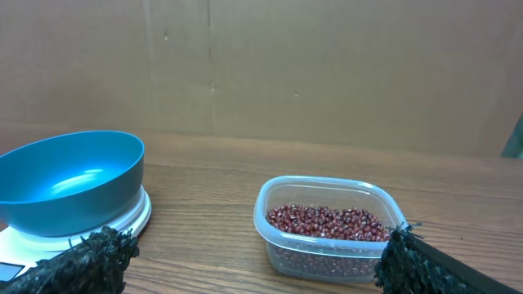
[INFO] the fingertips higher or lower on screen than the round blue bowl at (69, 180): Lower.
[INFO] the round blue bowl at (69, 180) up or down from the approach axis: Down.
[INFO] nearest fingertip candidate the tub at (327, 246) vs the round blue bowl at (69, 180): The tub.
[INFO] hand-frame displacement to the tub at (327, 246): Right by 2.4 inches, then down by 4.5 inches, then forward by 4.4 inches.
